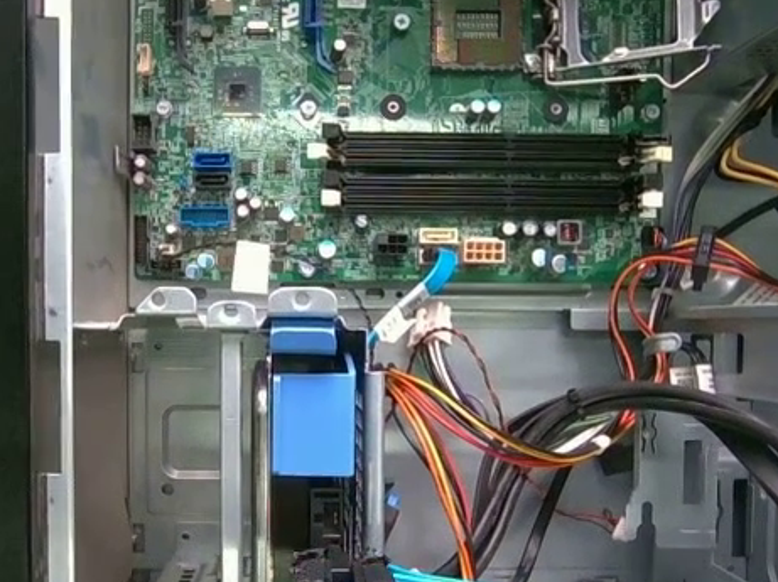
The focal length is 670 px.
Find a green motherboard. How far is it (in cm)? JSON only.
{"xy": [329, 95], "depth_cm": 31.1}
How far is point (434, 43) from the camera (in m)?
0.309
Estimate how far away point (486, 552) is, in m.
0.261
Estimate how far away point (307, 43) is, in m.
0.311
